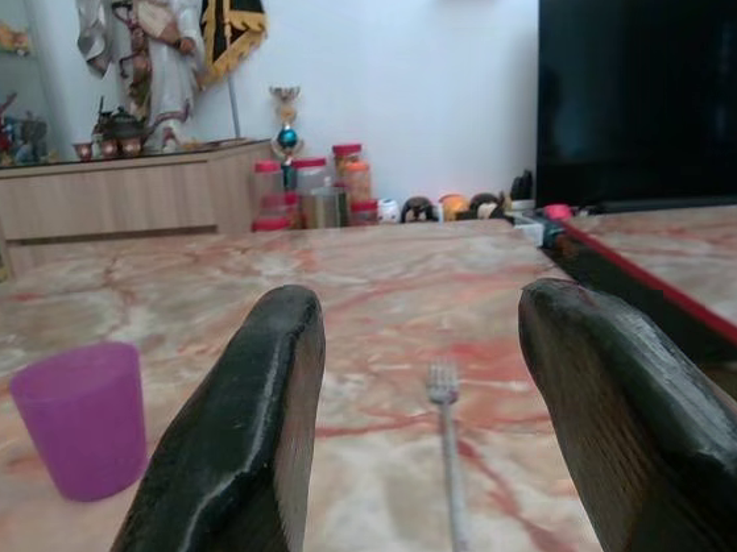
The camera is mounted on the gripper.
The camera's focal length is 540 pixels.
- Of the surface at (318, 196) and the surface at (356, 277), is the latter farther from the camera? Answer yes or no.
= No.
- Of the surface at (473, 274) and the surface at (488, 307), is the latter farther from the camera? Answer yes or no.
= No.
- Of the surface at (447, 509) and the surface at (327, 272), is the latter farther from the camera? Answer yes or no.
= Yes.
- What's the depth of the surface at (156, 135) in this frame? Report lengths in cm. Number only.
= 142.2
- distance the surface at (318, 196) and the surface at (473, 274)
Report lengths in cm. Number only.
= 77.9
